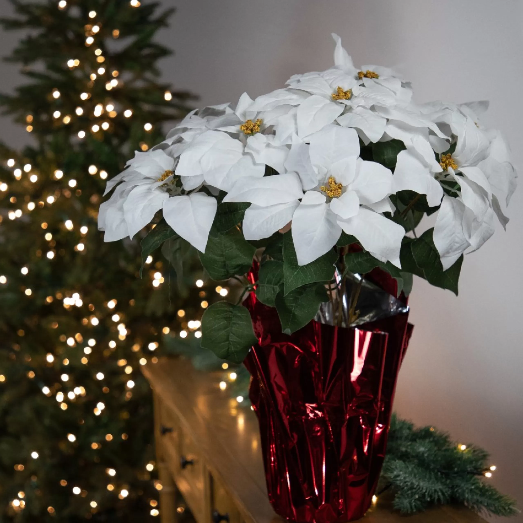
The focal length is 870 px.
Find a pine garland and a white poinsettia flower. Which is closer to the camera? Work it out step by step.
Pine garland: pixel (406, 458), depth ≈ 138.7 cm
White poinsettia flower: pixel (344, 201), depth ≈ 93.0 cm
Depths: 93.0 < 138.7
Closer to the camera: white poinsettia flower
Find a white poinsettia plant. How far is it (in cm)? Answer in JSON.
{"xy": [318, 191], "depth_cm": 95.9}
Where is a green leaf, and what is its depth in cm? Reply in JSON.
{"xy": [429, 262], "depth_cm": 103.6}
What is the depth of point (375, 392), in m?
1.150
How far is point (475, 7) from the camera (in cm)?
159.8
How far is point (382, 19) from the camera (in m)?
1.909
